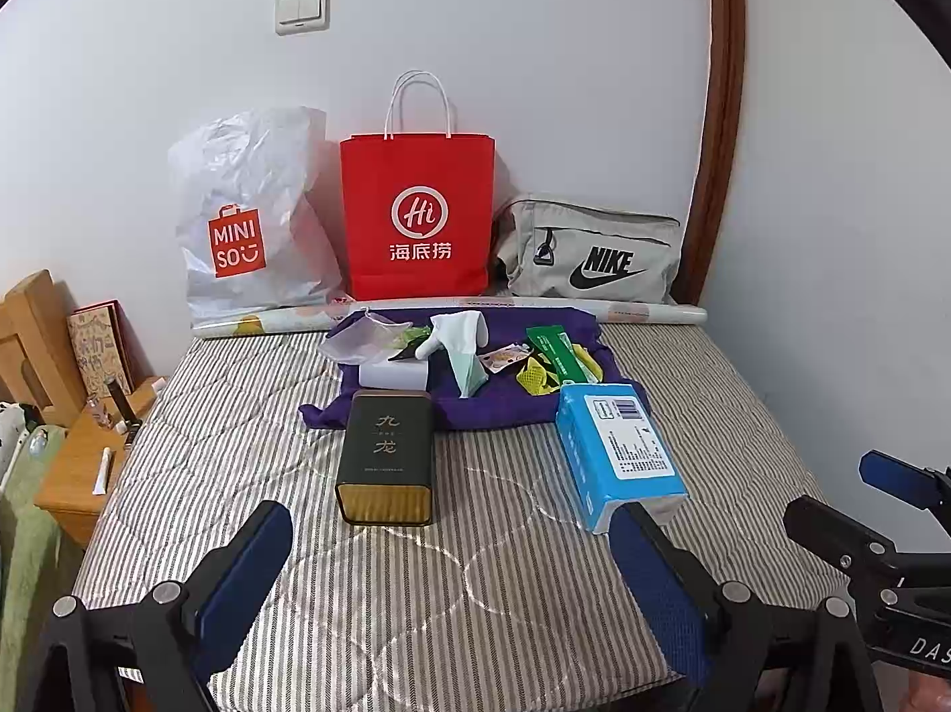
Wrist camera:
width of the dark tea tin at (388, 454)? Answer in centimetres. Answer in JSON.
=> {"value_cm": 8.1}
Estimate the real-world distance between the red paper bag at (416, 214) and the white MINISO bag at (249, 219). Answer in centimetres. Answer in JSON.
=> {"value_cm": 24.7}
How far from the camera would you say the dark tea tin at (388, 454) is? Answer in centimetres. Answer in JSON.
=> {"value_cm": 34.3}
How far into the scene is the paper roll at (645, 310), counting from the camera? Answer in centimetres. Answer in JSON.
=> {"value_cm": 64.8}
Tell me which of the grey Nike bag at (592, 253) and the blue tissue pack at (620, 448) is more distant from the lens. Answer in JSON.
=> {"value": "grey Nike bag"}
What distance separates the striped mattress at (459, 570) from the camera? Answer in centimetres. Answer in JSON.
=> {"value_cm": 32.8}
